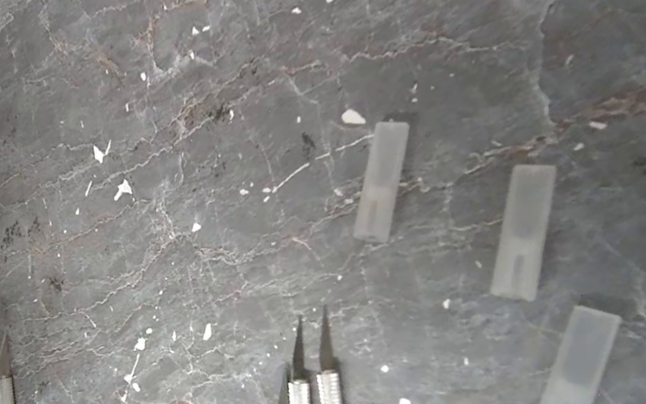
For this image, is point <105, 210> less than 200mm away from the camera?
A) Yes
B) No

B

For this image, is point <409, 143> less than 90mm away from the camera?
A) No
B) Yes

A

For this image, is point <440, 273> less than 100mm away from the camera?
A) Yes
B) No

B

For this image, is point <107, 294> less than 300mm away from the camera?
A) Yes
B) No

A

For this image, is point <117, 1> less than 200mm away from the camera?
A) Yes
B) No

B

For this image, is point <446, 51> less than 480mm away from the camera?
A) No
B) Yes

B

